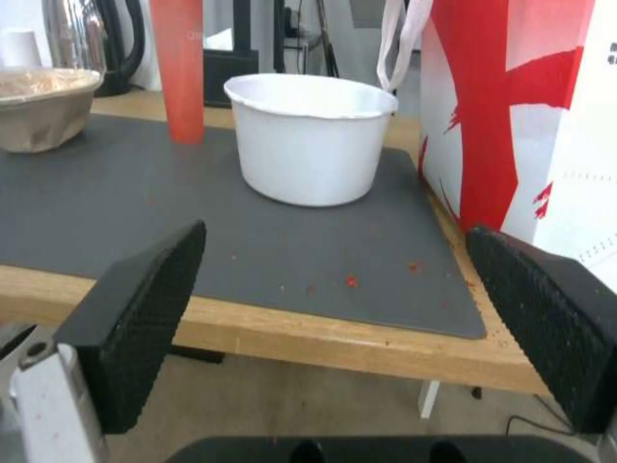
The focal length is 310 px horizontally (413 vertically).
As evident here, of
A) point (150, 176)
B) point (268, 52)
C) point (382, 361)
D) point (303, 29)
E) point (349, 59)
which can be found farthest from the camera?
point (349, 59)

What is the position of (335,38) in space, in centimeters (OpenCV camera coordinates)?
(22.9, -131.6, 278.7)

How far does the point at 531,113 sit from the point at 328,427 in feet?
3.388

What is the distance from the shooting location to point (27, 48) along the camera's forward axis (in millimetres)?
685

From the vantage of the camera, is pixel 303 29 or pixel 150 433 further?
pixel 303 29

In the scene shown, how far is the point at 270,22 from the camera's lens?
1.305 meters

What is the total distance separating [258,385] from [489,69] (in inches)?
43.89

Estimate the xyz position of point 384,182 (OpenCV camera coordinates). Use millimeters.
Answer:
(109, -55, 457)

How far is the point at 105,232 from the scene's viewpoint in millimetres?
307

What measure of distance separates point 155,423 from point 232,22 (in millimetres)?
1020

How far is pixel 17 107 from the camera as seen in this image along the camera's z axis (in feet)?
1.296

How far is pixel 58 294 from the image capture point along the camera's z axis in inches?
9.27

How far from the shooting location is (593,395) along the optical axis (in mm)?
70

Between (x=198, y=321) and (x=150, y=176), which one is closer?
(x=198, y=321)

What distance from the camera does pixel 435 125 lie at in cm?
35.4

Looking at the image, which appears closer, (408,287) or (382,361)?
(382,361)

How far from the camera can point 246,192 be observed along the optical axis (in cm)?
40.0

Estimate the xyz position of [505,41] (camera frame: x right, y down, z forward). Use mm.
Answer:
(152, -112, 240)

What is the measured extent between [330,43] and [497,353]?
2616 millimetres

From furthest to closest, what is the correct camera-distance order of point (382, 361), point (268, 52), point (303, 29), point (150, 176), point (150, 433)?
point (303, 29)
point (268, 52)
point (150, 433)
point (150, 176)
point (382, 361)

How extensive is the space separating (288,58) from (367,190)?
5.194 feet

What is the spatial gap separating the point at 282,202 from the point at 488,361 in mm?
251

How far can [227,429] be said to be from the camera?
3.423 ft
